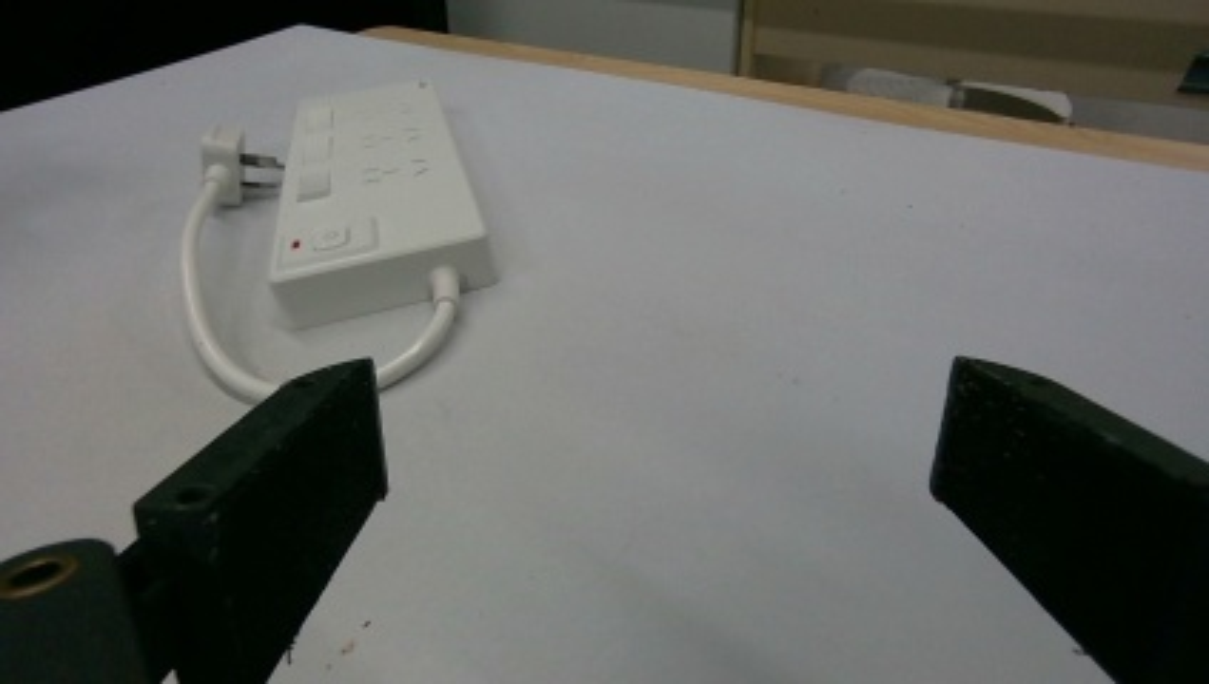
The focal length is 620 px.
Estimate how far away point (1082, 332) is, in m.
0.222
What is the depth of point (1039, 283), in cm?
24.5
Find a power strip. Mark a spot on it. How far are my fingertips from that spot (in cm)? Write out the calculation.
Where the fingertips would meet: pixel (652, 377), depth ≈ 11.2 cm
Power strip: pixel (380, 220), depth ≈ 26.1 cm
Forward = object depth - fingertip depth = 26.1 - 11.2 = 14.9 cm
Right of the fingertips ≈ -10.3 cm
Down from the fingertips ≈ -5.7 cm
Distance = √(forward² + right² + down²) = √(14.9² + (-10.3)² + (-5.7)²) = 19.0 cm
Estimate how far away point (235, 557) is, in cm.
6.2
